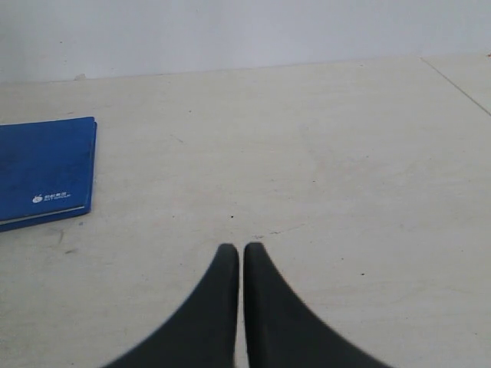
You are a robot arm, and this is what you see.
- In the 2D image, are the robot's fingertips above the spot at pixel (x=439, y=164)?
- No.
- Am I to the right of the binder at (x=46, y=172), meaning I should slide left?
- Yes.
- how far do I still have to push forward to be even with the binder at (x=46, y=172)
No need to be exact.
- 29 centimeters.
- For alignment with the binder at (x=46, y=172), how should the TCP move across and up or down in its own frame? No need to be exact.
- 21 centimeters left, 8 centimeters down.
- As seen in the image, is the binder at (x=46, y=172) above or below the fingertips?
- Above.
